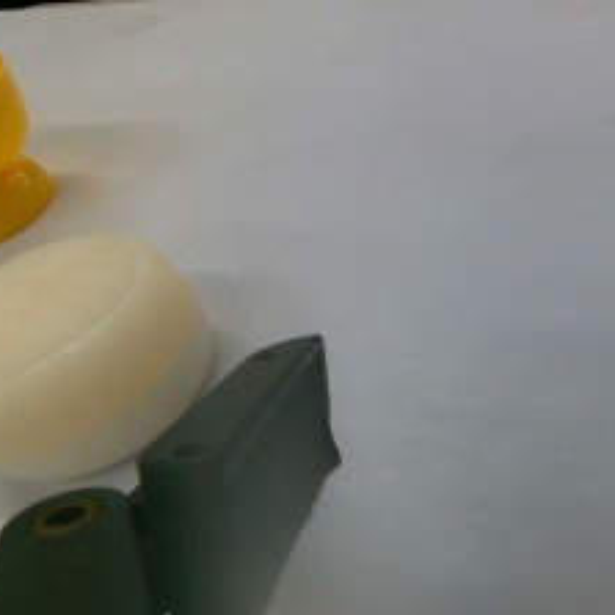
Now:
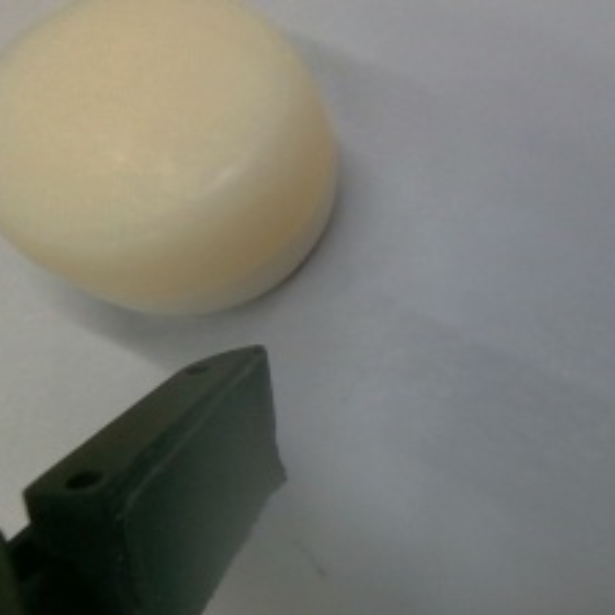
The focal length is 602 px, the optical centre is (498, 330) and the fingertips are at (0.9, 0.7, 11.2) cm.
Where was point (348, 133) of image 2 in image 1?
[224, 321]
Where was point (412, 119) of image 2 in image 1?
[275, 299]
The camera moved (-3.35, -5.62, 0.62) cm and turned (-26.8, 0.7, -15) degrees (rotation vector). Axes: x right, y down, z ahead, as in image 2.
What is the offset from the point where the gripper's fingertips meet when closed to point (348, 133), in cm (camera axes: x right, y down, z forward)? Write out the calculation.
In image 1: (224, 321)
Lens distortion: small
With the camera's turn undone = (224, 321) rotated by (26.8, -0.7, 15) degrees = (224, -73)
Disparity in y = -73 - 133 = -206 px
Pixels from centre = -73 - 330 = -403 px
Depth = (focal length × move down - pixels from centre × move ahead) / disparity = (602 × (-5.62) - (-403) × 0.62) / (-206) = (-3383.24 - (-249.86)) / (-206) = -3133.38 / (-206) = 15.2 cm
Right of the camera = (x - centre x) × depth / focal length = (348 - 498) × 15.2 / 602 = -3.8 cm
Down from the camera = (y - centre y) × depth / focal length = (133 - 330) × 15.2 / 602 = -5.0 cm
Offset = (right, down, depth) - fingertips = (-3.8, -5.0, 15.2) - (0.9, 0.7, 11.2) = (-4.7, -5.7, 4.0) cm
Would closing now pinch that exact spot? no
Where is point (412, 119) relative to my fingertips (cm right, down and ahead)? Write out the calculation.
In image 1: (275, 299)
Lens distortion: small
With the camera's turn undone = (275, 299) rotated by (26.8, -0.7, 15) degrees = (286, -86)
Disparity in y = -86 - 119 = -205 px
Pixels from centre = -86 - 330 = -416 px
Depth = (focal length × move down - pixels from centre × move ahead) / disparity = (602 × (-5.62) - (-416) × 0.62) / (-205) = (-3383.24 - (-257.92)) / (-205) = -3125.32 / (-205) = 15.2 cm
Right of the camera = (x - centre x) × depth / focal length = (412 - 498) × 15.2 / 602 = -2.2 cm
Down from the camera = (y - centre y) × depth / focal length = (119 - 330) × 15.2 / 602 = -5.3 cm
Offset = (right, down, depth) - fingertips = (-2.2, -5.3, 15.2) - (0.9, 0.7, 11.2) = (-3.1, -6.0, 4.0) cm
Would closing now pinch that exact spot? no
